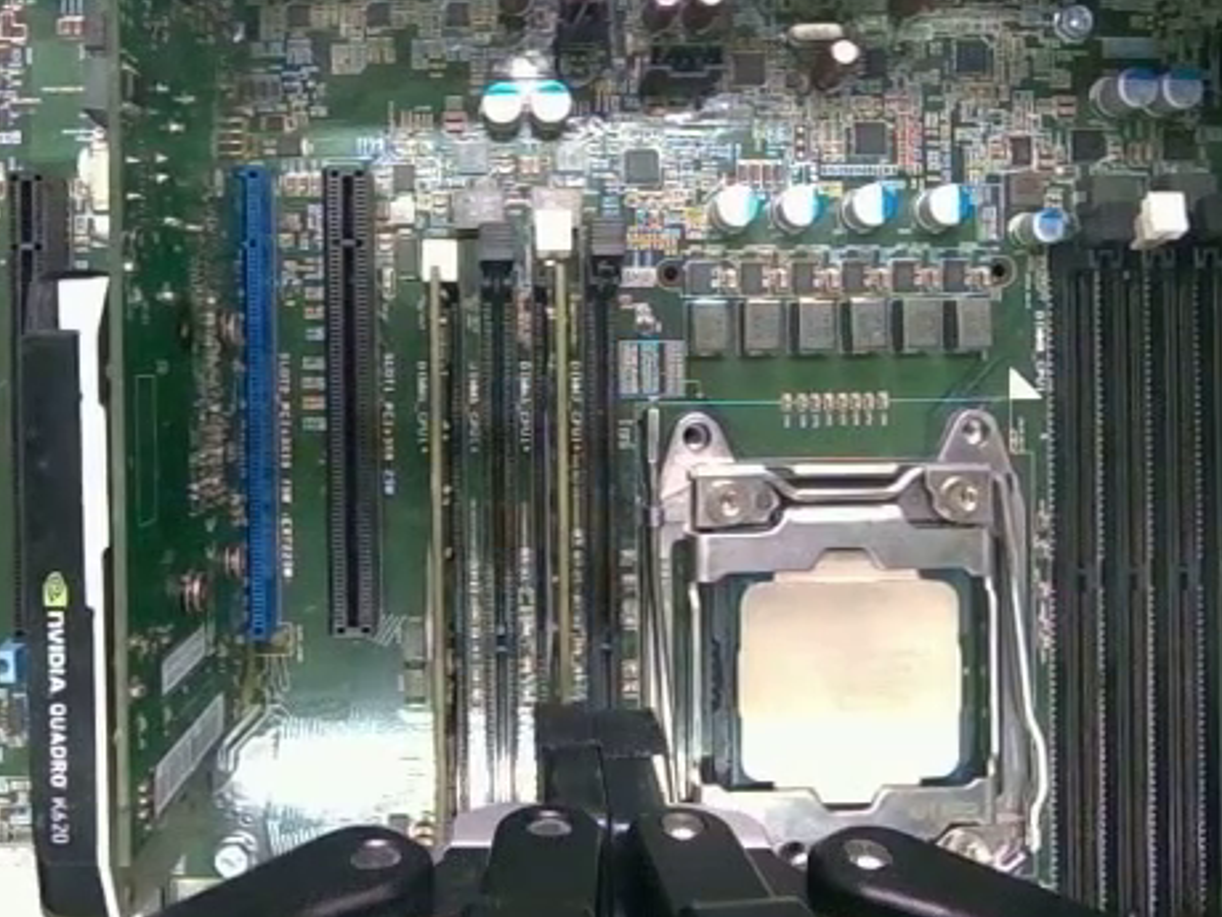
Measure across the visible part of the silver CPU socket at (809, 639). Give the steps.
Real size ≈ 7.5 cm
Opposite edges: (646, 641), (1026, 637)
Apparent size = √((1026 - 646)² + (641 - 637)²) = 380 px
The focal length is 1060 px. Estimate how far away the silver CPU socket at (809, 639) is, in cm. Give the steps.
Distance from the camera = focal length · real size / apparent size = 1060 · 7.5 / 380 = 20.9 cm
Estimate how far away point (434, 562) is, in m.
0.188
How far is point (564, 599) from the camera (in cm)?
20.7
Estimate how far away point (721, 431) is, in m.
0.208
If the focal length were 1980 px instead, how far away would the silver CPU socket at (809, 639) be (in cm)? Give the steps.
Distance from the camera = focal length · real size / apparent size = 1980 · 7.5 / 380 = 39.1 cm
